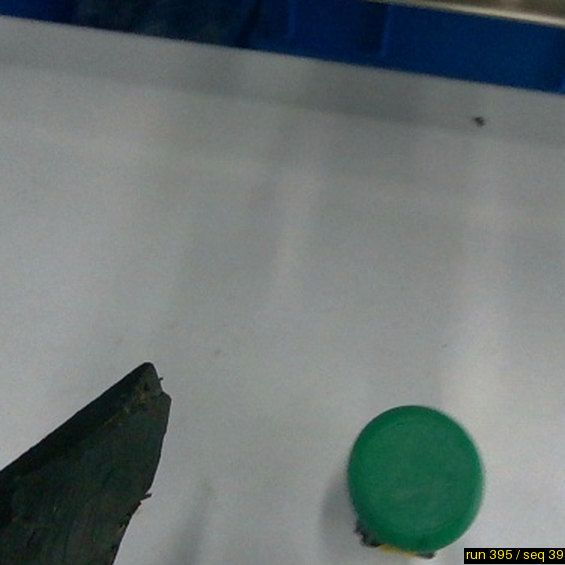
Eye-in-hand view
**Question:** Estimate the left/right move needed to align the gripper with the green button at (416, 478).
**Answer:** 0.5 cm right

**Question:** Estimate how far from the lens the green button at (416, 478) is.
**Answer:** approx. 15.8 cm

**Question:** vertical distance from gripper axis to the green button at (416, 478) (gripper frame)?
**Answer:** 6.0 cm down

